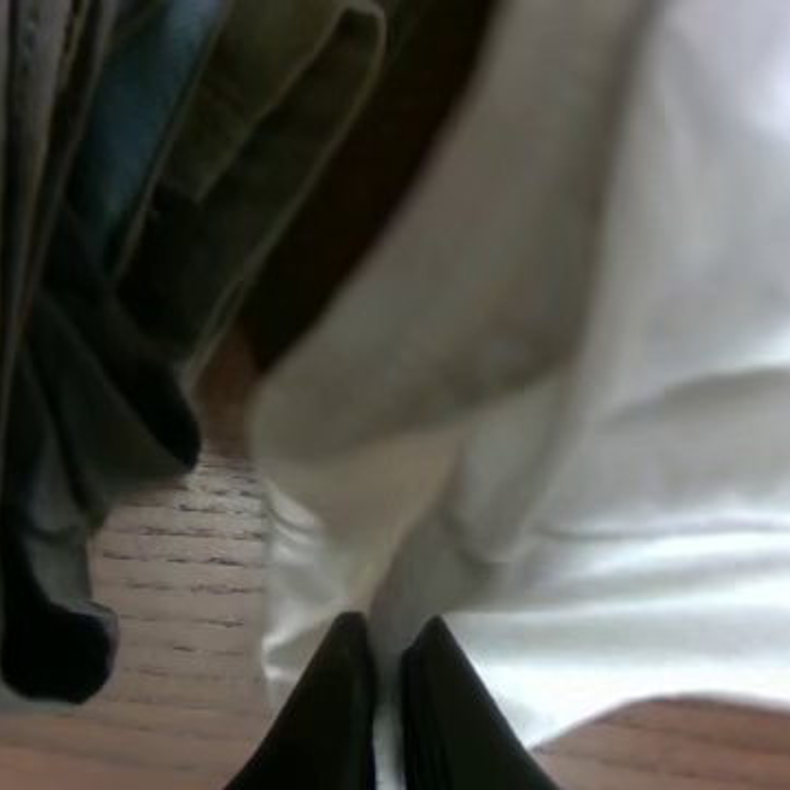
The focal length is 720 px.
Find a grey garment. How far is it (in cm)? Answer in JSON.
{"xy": [292, 64], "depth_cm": 9.0}
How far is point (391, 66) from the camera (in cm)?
10.6
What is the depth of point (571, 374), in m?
0.123
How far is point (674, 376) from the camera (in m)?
0.125
